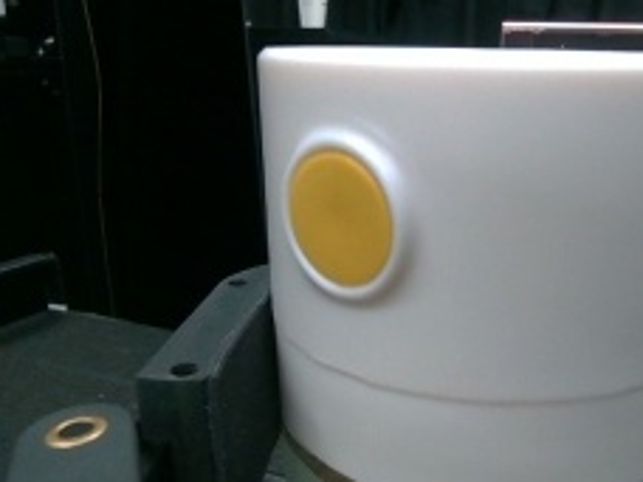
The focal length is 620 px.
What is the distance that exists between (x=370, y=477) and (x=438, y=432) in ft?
0.04

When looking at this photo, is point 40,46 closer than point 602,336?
No

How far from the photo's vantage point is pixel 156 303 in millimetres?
1449

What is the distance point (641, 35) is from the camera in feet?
5.49

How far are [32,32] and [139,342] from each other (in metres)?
1.15

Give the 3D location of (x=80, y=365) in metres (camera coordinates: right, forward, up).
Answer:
(-0.110, 0.304, -0.058)

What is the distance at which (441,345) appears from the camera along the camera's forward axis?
0.200 feet

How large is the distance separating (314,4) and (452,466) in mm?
1749

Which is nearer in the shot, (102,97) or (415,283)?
(415,283)

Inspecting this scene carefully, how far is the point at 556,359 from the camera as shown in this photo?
59mm

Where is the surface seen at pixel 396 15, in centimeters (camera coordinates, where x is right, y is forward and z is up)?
(28.5, 228.8, 83.6)

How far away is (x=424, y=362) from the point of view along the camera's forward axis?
62 mm

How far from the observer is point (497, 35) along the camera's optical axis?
2.08 m

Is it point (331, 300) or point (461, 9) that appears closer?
point (331, 300)

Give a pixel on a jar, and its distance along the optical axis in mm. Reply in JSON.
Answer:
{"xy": [497, 350], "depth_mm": 60}

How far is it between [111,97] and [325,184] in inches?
54.31

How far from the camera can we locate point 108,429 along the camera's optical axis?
2.82 inches

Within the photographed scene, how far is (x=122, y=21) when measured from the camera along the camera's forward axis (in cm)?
128.2
